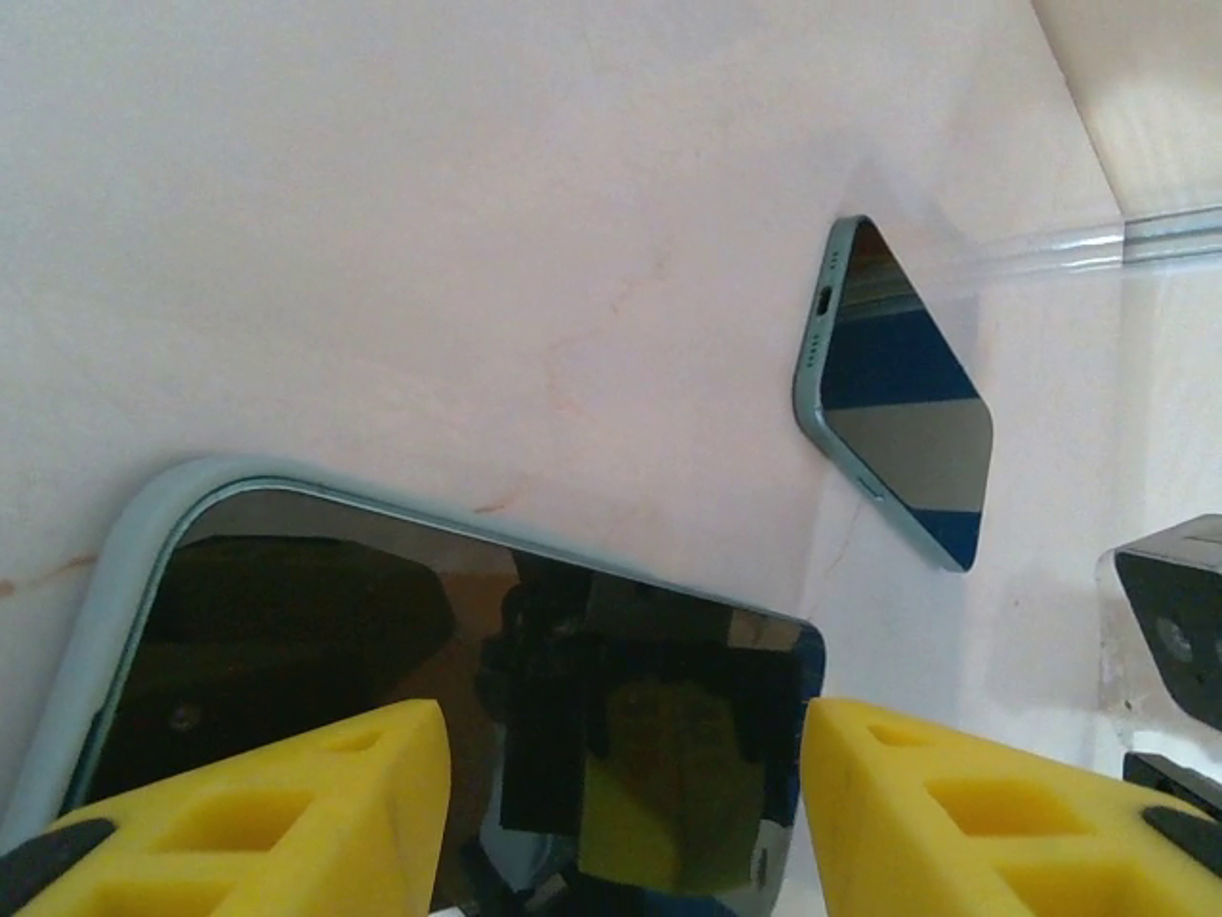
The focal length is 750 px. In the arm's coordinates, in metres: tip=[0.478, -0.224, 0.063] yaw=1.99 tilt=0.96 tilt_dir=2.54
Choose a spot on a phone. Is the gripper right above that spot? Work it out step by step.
Phone: at (888, 402)
Going straight down, the gripper lands at: (466, 690)
Gap right in the image ≈ 0.164 m
Gap up in the image ≈ 0.051 m
Image right, in the arm's axes = (cos(yaw), sin(yaw)) = (cos(1.99), sin(1.99)) = (-0.407, 0.913)
Image up, in the arm's axes = (-sin(yaw), cos(yaw)) = (-0.913, -0.407)
Move = gap right × image right + gap up × image up = 0.164 × (-0.407, 0.913) + 0.051 × (-0.913, -0.407) = (-0.113, 0.129) m
New position = tip + move = (0.478, -0.224) + (-0.113, 0.129) = (0.365, -0.095) m
Distance to move = √((-0.113)² + 0.129²) = 0.171 m
Lined up (within 0.02 m)? 0.171 ≥ 0.02, so no
